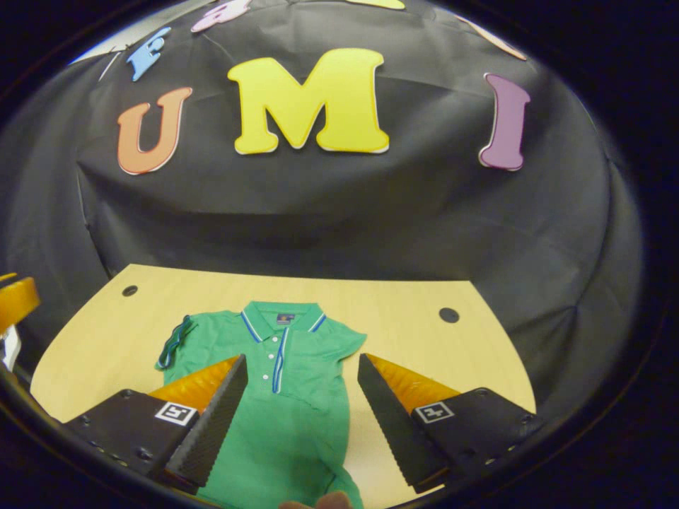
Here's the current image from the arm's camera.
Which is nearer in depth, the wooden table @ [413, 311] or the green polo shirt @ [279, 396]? the green polo shirt
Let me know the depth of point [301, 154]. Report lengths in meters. 0.442 m
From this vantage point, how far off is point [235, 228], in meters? 0.553 m
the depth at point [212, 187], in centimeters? 48.6 cm
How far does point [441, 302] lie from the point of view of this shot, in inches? 20.5 in
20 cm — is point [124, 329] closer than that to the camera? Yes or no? no
